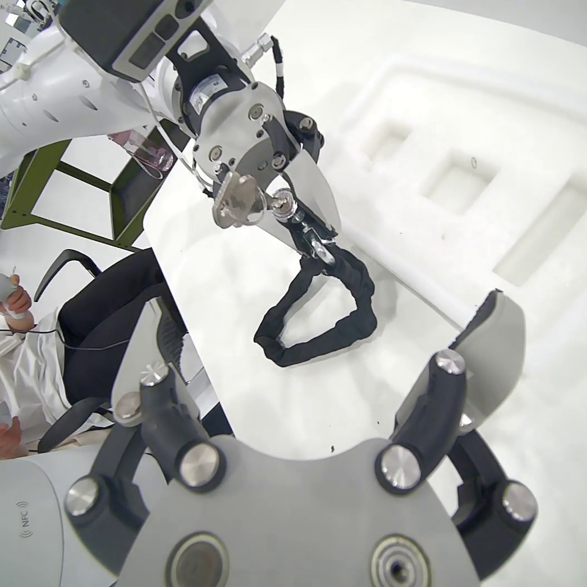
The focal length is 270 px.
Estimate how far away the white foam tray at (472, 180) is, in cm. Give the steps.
Physical size ≈ 21.1 cm
Edges: (413, 288), (564, 92)
Size in pixels = √((564 - 413)² + (288 - 92)²) = 247 px
Depth = focal length × physical size / size in pixels = 270 × 21.1 / 247 = 23.1 cm
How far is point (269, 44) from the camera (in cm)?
19.7
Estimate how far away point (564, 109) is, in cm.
19.6
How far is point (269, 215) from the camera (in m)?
0.165
